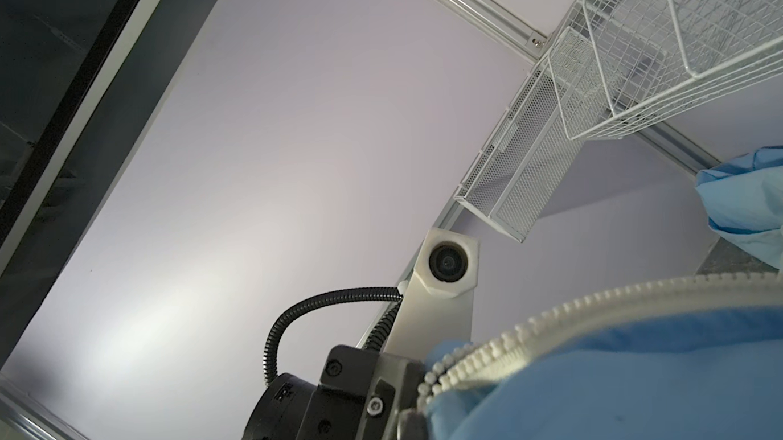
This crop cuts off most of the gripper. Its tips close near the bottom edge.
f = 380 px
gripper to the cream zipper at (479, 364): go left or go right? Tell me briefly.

Right!

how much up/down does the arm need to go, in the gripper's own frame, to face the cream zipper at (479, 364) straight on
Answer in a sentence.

Jog 0.7 inches up.

